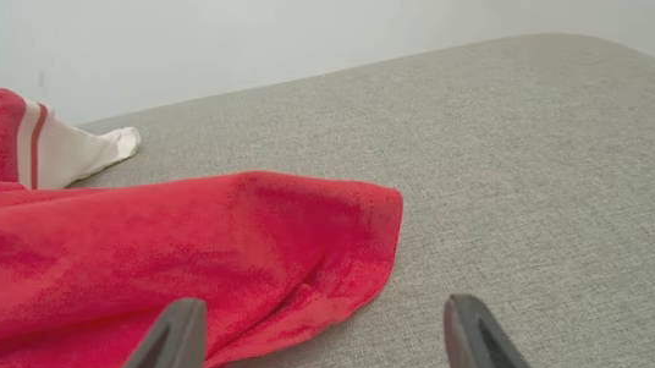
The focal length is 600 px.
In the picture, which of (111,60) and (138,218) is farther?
(111,60)

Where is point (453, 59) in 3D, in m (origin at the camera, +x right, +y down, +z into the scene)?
(0.097, -0.092, 0.474)

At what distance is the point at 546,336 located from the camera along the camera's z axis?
198mm

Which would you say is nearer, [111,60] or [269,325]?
[269,325]

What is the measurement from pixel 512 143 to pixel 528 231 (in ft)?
0.28

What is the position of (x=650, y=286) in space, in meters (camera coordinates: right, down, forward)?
(0.120, 0.037, 0.213)

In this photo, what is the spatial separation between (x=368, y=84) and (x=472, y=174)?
15.9cm

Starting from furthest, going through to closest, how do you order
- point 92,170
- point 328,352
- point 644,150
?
point 92,170
point 644,150
point 328,352

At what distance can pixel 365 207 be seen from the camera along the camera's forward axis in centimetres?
21.4

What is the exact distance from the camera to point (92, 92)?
0.63m

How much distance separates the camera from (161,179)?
1.077 feet

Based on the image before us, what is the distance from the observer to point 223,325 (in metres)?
0.19

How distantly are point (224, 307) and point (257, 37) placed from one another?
48.5 cm

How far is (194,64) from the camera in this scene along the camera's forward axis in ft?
2.09

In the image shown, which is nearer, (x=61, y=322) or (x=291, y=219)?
(x=61, y=322)

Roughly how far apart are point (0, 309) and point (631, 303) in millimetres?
209

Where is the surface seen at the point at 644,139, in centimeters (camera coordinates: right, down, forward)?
(16.4, -2.3, 31.1)

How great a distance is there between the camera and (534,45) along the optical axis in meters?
0.49

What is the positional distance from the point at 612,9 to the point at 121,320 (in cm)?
67.2

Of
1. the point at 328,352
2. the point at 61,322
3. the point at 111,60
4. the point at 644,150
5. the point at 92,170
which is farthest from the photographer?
the point at 111,60

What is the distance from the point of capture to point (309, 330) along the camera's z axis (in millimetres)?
193

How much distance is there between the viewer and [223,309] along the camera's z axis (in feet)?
0.62

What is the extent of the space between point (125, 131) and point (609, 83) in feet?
0.99
